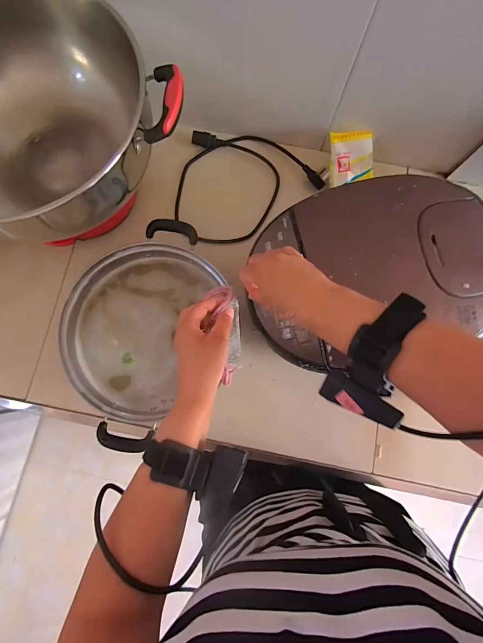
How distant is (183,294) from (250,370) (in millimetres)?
173

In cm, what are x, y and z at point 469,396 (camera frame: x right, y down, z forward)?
(15.8, 5.2, 21.0)

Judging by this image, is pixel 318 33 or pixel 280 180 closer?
pixel 318 33

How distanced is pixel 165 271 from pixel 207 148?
0.886 ft

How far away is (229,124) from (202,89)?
0.07 m

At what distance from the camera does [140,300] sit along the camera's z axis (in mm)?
494

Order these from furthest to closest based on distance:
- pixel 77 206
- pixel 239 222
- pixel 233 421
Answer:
1. pixel 239 222
2. pixel 233 421
3. pixel 77 206

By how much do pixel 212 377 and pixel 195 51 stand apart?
1.793 feet

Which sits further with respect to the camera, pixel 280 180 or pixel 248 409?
pixel 280 180

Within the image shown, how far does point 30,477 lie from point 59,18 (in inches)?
56.12

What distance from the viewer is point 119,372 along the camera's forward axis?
1.599 ft

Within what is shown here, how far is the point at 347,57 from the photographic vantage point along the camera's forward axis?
17.79 inches

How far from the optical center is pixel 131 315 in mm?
490

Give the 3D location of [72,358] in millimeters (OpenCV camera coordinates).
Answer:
(-261, 57, 468)

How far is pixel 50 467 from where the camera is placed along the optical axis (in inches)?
48.51

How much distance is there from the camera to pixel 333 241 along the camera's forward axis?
14.57 inches

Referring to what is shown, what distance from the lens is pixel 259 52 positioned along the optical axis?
1.651ft

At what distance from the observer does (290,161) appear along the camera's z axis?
1.915 ft

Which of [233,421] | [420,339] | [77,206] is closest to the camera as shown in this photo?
[420,339]

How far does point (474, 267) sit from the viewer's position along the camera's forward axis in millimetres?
348

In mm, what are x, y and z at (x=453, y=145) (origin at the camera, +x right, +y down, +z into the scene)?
(375, -311, 537)

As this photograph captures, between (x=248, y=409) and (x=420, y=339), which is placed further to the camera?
(x=248, y=409)

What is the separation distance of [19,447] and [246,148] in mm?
1264
